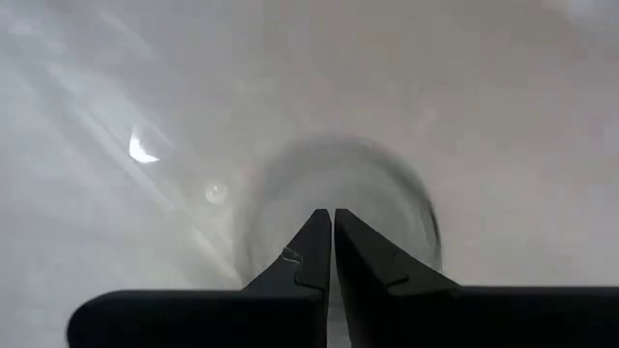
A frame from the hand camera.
Operator: quick q: the surface at (353, 89) farther from cam than the surface at (145, 14)?
Robot: Nope
Operator: is the surface at (543, 122) further away than 8 cm from cam
Robot: Yep
Operator: Find the depth of the surface at (558, 104).
Robot: Approximately 18.7 cm.
Operator: What depth does the camera see the surface at (378, 155) at?
Robot: Roughly 18.3 cm.
Operator: I want to know how far the surface at (43, 85) is from the camera.
Robot: Roughly 22.0 cm.
Operator: What distance is there between the surface at (558, 104) and the surface at (378, 155)?
Robot: My estimate is 11.4 cm.
Operator: Estimate how far the surface at (43, 85) lies from the surface at (495, 26) in the physical scene.
Robot: Close to 31.4 cm.
